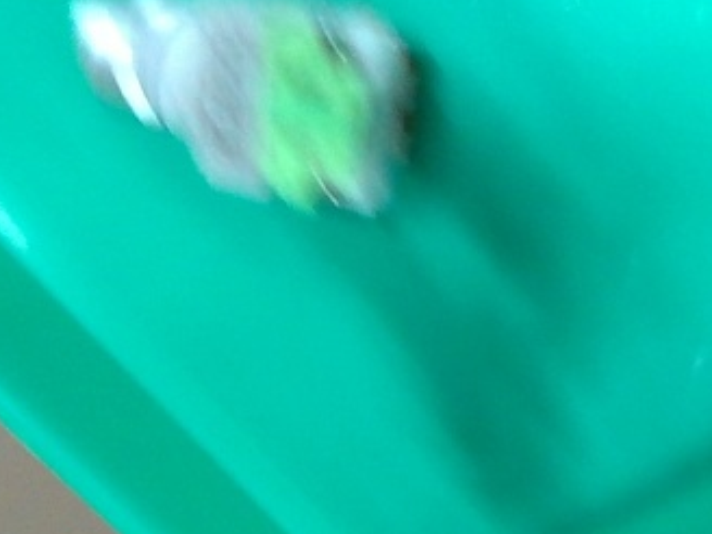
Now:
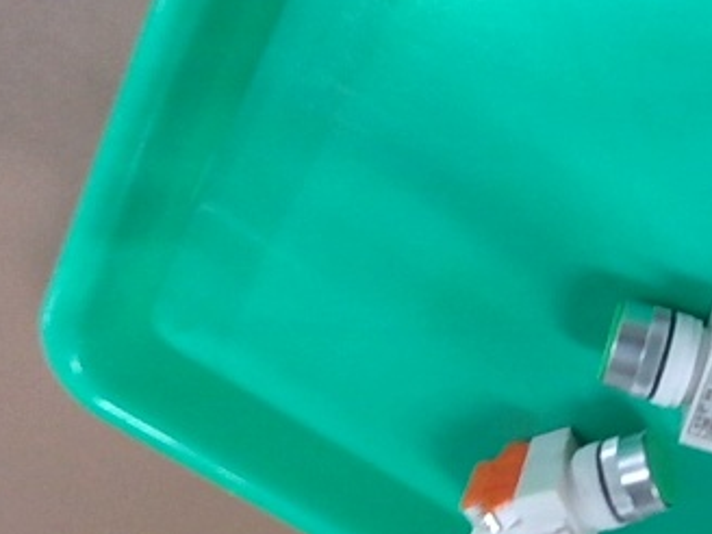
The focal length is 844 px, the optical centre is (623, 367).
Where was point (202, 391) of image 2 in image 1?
out of view
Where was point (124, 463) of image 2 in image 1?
out of view
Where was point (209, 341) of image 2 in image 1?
out of view
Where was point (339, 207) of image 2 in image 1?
out of view
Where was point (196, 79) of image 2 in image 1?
out of view
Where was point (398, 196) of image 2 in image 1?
out of view
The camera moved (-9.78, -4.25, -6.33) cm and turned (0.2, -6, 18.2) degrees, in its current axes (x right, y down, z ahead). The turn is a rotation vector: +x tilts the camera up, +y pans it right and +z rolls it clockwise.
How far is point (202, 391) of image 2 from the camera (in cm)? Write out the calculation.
Same point in image 1: out of view, so can't triangulate
Estimated depth ≈ 28.0 cm
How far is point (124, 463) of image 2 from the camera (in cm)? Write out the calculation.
Same point in image 1: out of view, so can't triangulate
Estimated depth ≈ 30.7 cm
